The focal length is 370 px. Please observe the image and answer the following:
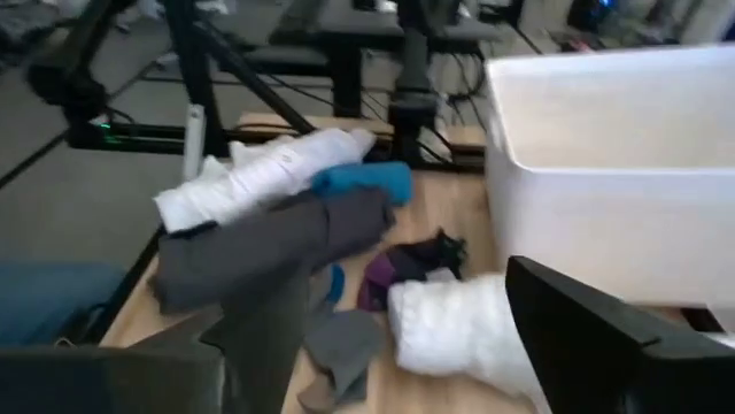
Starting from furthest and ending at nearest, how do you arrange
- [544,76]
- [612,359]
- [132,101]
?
[132,101] → [544,76] → [612,359]

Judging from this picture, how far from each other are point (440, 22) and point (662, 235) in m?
0.318

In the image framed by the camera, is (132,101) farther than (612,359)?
Yes

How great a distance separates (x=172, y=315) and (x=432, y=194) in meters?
0.429

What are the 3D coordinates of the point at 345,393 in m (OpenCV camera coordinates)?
(-0.030, 0.191, 0.387)

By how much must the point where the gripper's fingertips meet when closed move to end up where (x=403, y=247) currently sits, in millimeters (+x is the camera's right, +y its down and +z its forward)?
(30, 34, 402)

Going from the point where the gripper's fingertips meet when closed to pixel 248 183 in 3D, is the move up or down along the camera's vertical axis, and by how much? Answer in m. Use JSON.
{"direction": "up", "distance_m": 0.057}

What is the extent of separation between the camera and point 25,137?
89.14 inches

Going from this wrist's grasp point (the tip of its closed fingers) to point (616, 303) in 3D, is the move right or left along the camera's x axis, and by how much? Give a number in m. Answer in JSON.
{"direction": "right", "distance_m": 0.039}

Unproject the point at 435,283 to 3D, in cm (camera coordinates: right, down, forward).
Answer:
(6.9, 8.2, 41.3)

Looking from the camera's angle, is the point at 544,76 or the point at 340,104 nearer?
the point at 544,76

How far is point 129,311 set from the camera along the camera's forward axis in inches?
17.81

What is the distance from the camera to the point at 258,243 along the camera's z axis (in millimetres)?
455

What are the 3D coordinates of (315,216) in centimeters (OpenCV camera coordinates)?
(-7.7, 1.0, 49.5)

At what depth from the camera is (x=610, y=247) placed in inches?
15.45

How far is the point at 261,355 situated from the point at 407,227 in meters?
0.518

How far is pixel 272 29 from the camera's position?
1.017 meters

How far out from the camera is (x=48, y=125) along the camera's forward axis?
93.31 inches

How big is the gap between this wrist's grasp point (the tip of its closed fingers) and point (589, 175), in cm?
29.5

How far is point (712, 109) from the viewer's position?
534 millimetres

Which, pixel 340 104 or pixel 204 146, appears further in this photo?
pixel 340 104

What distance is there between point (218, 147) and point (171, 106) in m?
2.250

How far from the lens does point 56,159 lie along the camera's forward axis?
2121 mm

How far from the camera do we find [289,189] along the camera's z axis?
581 mm

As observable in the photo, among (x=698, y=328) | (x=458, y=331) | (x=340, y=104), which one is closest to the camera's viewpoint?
(x=458, y=331)

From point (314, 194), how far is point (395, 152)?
193mm

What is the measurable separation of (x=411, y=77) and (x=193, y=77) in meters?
0.359
